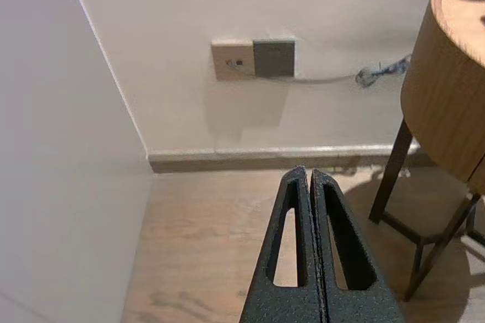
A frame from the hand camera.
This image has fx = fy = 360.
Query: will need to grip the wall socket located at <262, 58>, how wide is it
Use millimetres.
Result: Around 91 millimetres across.
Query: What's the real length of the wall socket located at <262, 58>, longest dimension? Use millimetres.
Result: That's around 189 millimetres.
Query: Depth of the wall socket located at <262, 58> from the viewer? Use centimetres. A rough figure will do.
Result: The camera is 83 centimetres from the wall socket located at <262, 58>.
